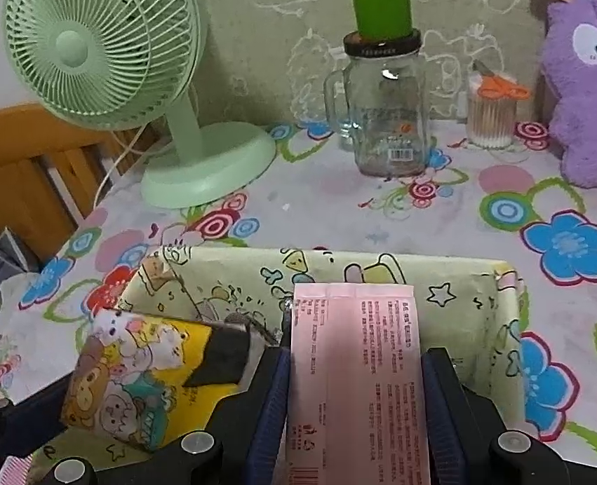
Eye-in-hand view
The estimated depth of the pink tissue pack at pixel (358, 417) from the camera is 4.2 inches.
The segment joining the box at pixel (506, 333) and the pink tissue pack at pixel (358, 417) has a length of 3.2 inches.
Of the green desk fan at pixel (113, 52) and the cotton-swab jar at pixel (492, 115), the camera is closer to the green desk fan.
